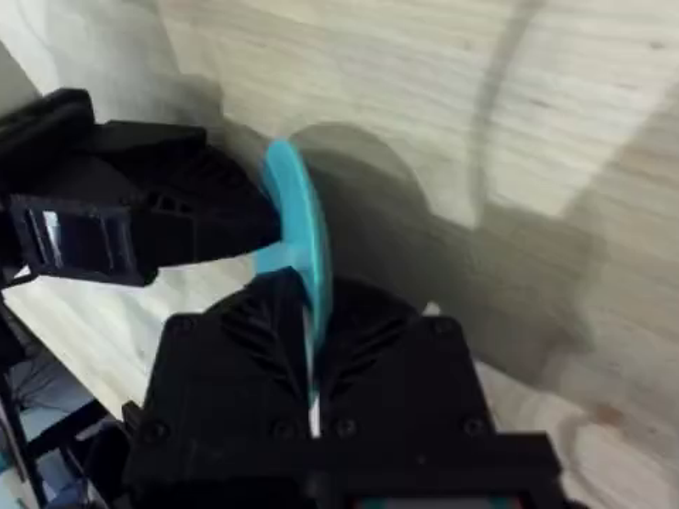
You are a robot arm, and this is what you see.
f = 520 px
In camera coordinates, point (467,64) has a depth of 6.6 in.
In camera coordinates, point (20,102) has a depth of 8.6 in.
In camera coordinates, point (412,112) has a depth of 7.3 in.
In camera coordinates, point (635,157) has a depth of 5.9 in.
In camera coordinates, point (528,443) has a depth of 4.6 in.
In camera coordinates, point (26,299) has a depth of 23.9 in.
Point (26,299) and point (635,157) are 25.8 in apart.
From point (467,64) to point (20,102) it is 7.5 in.
